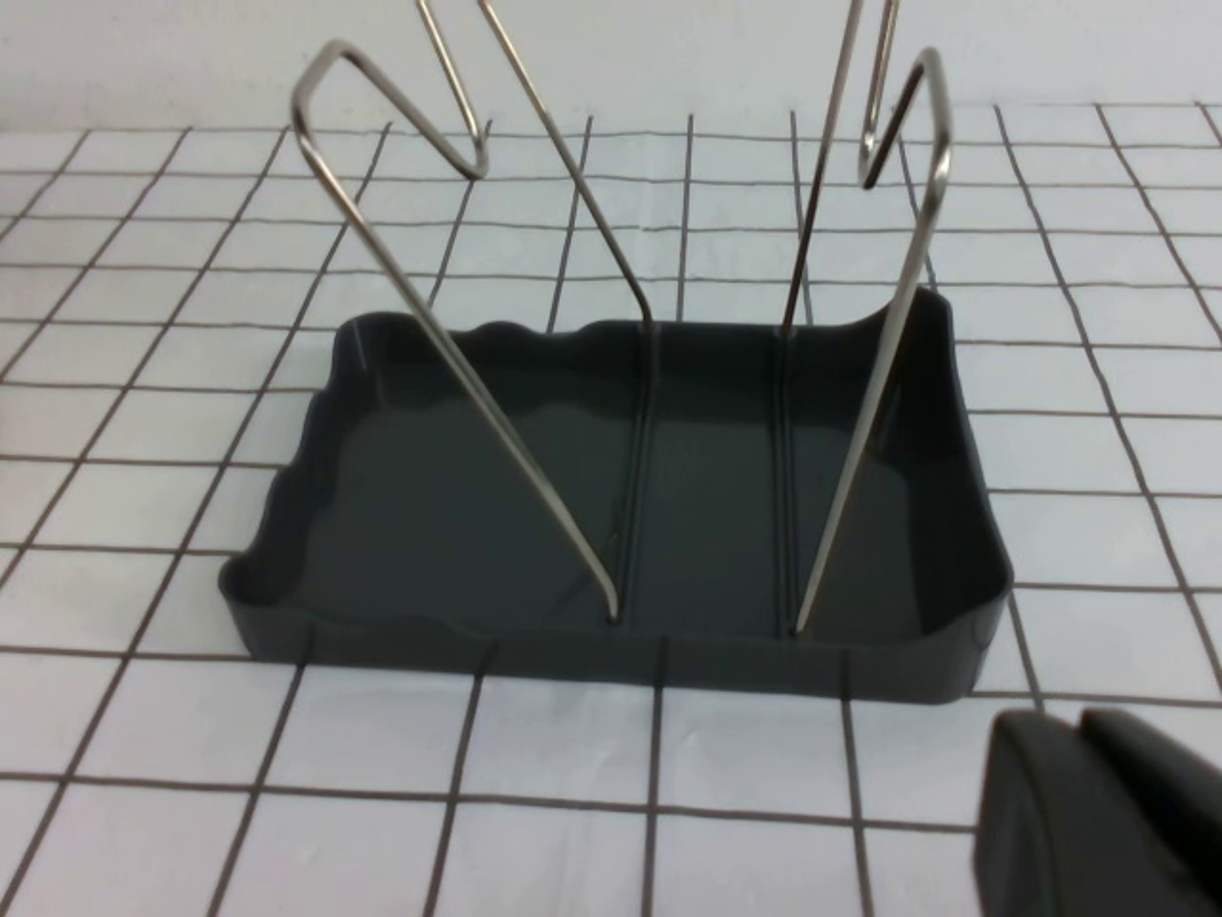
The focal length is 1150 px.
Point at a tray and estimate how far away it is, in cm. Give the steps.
Position in the image: (480, 497)
Endpoints: (295, 455), (988, 501)
Span in pixels = sqrt((988 - 295)^2 + (501 - 455)^2) = 695 px
Physical span ≈ 22.0 cm
Depth = focal length * physical span / span in pixels = 1150 * 22.0 / 695 = 36.4 cm
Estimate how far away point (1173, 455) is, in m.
0.393
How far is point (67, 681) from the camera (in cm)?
32.0
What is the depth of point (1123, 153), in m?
0.549
